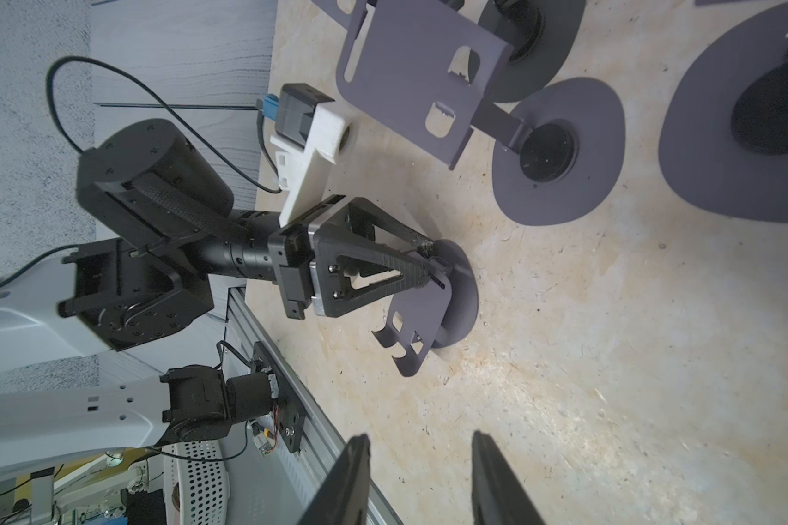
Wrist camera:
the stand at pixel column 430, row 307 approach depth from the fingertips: 5.6 in
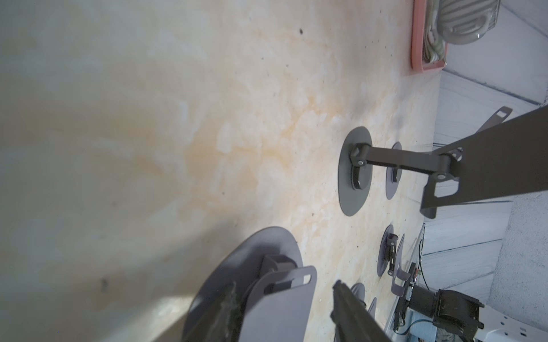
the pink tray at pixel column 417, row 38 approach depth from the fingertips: 10.4 in
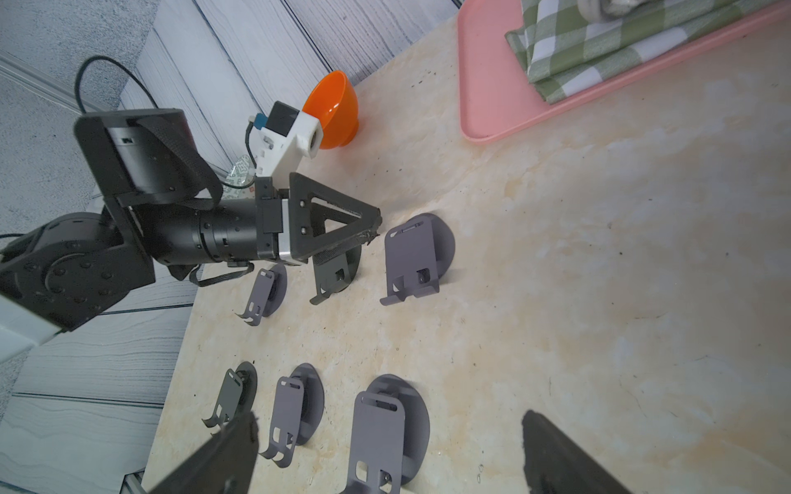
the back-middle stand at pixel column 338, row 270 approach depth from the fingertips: 9.6 in
